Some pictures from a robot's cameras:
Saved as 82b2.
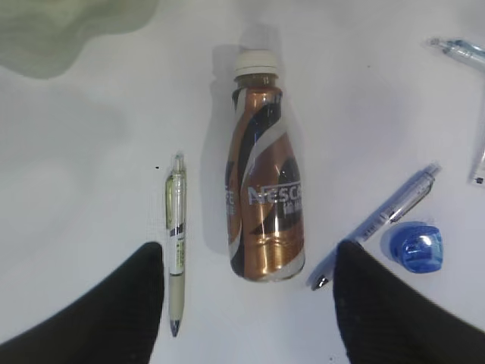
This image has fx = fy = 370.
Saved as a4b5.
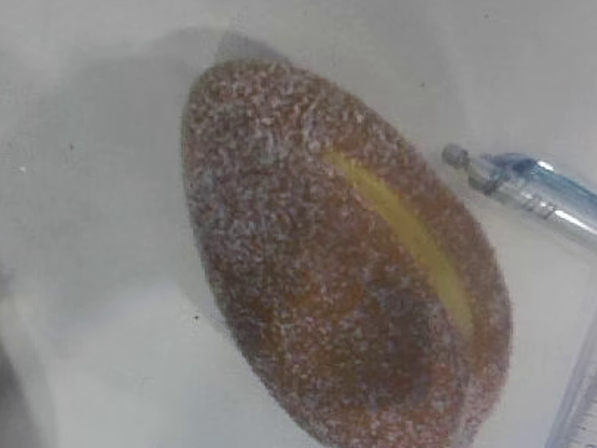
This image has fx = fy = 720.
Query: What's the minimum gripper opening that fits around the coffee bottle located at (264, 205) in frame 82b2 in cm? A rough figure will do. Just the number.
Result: 5
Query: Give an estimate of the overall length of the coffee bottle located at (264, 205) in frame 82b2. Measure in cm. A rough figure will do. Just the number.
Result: 16
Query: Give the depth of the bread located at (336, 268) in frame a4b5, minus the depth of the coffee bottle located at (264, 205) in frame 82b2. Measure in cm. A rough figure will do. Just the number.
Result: -11
